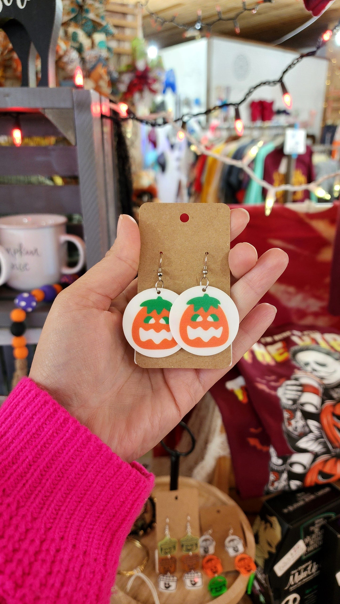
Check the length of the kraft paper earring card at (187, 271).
A ruler laid along the kraft paper earring card at (187, 271) would read about 3.5 inches.
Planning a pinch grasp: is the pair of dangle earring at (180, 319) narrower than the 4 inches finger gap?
Yes
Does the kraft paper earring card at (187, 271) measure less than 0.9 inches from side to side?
No
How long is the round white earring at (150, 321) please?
Physically, the round white earring at (150, 321) is about 2.2 inches in length.
